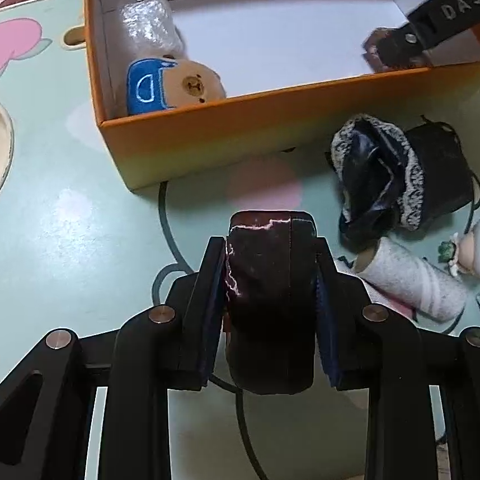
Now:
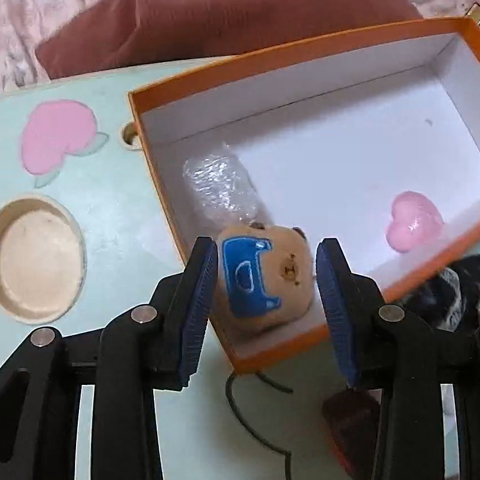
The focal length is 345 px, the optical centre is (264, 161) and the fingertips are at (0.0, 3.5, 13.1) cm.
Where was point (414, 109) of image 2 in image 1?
[364, 15]
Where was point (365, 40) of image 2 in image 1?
out of view
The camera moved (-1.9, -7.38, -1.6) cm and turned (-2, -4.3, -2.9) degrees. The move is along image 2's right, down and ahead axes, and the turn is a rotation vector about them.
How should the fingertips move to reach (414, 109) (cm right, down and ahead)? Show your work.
In image 1: (364, 15)
Lens distortion: too large to triangulate
Depth ≈ 24.8 cm
Right of the camera ≈ 11.6 cm
Down from the camera ≈ -4.1 cm
From the fingertips = (right, down, depth) - fingertips = (11.6, -4.1, 24.8) - (0.0, 3.5, 13.1) = (11.6, -7.6, 11.7) cm
Would closing now pinch that exact spot? no
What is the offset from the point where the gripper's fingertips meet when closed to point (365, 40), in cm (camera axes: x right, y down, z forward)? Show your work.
In image 1: out of view, so can't triangulate
Depth ≈ 19.2 cm
Right of the camera ≈ 6.0 cm
Down from the camera ≈ -7.3 cm
From the fingertips = (right, down, depth) - fingertips = (6.0, -7.3, 19.2) - (0.0, 3.5, 13.1) = (6.0, -10.8, 6.1) cm
Would closing now pinch that exact spot? no
